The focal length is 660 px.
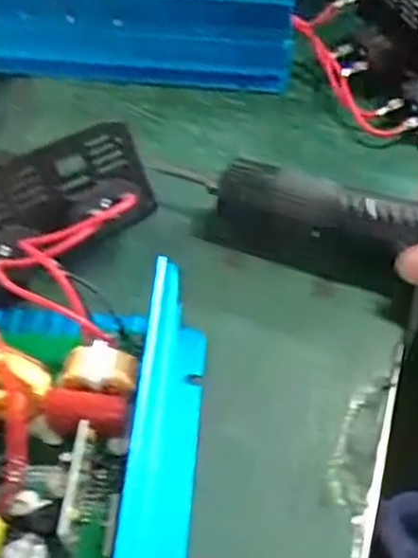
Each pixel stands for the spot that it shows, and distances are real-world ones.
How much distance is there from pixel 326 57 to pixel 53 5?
17.4cm

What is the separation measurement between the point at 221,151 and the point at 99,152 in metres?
0.082

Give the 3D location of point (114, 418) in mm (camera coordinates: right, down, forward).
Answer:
(-38, 57, 265)

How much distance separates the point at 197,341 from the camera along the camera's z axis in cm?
33.0

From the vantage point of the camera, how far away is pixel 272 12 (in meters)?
0.431

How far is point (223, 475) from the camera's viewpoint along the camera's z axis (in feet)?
0.945

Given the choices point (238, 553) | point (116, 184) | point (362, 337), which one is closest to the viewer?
point (238, 553)

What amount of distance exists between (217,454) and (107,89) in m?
0.261

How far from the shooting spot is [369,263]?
0.351 m

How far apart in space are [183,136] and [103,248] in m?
0.093

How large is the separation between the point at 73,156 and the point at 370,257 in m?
0.165

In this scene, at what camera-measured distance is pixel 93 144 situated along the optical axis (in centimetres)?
36.9

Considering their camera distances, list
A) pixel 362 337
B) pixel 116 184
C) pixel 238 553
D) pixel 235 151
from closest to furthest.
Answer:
pixel 238 553 < pixel 362 337 < pixel 116 184 < pixel 235 151

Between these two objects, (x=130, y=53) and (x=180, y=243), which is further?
(x=130, y=53)

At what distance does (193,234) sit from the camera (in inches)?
14.85

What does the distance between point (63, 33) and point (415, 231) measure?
10.31 inches

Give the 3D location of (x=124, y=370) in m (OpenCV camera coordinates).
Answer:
(-0.035, 0.038, 0.272)

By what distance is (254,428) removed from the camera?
0.306 meters

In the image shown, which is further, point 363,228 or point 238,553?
point 363,228

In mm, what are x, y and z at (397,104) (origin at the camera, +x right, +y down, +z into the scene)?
(114, -103, 414)

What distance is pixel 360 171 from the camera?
40.2 cm

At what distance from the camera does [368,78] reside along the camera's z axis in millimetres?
440

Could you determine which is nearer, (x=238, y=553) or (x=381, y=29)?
(x=238, y=553)
